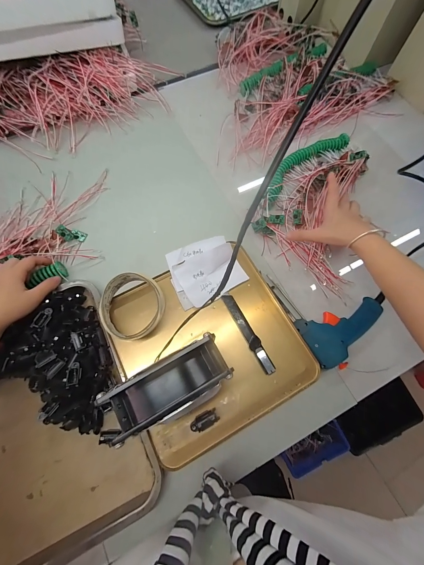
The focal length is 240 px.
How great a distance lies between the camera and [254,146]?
1.704ft

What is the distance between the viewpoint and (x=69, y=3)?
1.547 feet

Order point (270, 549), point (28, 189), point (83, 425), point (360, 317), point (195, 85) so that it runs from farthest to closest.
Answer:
point (195, 85), point (28, 189), point (360, 317), point (83, 425), point (270, 549)

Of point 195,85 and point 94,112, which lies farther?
point 195,85

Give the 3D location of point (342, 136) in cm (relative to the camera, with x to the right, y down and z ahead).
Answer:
(28.0, -31.5, 50.8)

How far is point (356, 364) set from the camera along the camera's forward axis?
39.2 centimetres

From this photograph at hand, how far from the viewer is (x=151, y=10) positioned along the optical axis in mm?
680

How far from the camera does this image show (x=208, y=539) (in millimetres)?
233

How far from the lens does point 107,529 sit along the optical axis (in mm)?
304

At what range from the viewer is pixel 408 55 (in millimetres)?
537

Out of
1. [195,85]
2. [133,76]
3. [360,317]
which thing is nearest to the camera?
[360,317]

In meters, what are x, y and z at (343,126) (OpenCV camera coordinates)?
(0.306, -0.364, 0.551)

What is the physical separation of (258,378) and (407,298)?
0.729 feet

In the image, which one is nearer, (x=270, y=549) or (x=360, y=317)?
(x=270, y=549)

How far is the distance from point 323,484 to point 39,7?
149.0 cm

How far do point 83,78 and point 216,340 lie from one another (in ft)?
2.012

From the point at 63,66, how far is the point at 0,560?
0.841 m

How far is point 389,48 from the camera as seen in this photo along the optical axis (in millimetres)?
561

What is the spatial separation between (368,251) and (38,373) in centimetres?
50.8

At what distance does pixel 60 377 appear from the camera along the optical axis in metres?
0.338

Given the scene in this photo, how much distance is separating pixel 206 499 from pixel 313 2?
3.365 feet

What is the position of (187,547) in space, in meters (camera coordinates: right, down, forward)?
(-0.022, 0.235, 0.210)

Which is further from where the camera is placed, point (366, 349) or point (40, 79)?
point (40, 79)
